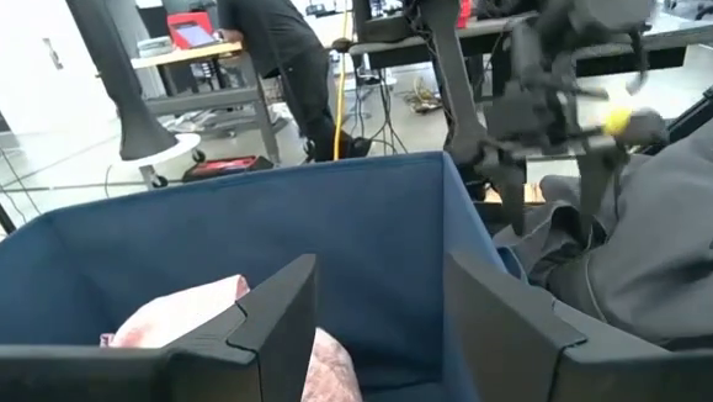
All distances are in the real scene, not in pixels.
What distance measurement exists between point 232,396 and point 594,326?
58 millimetres

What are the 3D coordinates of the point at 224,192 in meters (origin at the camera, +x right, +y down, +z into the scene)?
(-0.130, -0.008, 0.390)

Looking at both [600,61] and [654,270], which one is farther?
[600,61]

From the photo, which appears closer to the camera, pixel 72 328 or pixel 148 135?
pixel 72 328

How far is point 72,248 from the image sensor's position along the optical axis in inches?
14.69

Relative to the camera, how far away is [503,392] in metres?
0.077

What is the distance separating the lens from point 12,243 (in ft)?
1.058

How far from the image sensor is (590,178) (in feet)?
1.173

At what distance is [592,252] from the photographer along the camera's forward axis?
38.0 cm

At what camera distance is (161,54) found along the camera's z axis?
2.562 m

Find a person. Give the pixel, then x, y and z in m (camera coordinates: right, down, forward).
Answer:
(272, 52), at (-0.476, -0.840, 2.250)

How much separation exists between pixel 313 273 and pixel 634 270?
0.367 metres

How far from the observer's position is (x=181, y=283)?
41.4cm

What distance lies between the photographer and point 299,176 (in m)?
0.381

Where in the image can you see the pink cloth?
(185, 317)

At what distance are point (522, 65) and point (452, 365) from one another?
288mm

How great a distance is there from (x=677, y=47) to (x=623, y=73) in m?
0.098

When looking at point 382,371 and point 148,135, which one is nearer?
point 382,371

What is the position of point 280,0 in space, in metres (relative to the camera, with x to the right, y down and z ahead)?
(-0.419, -1.097, 2.173)
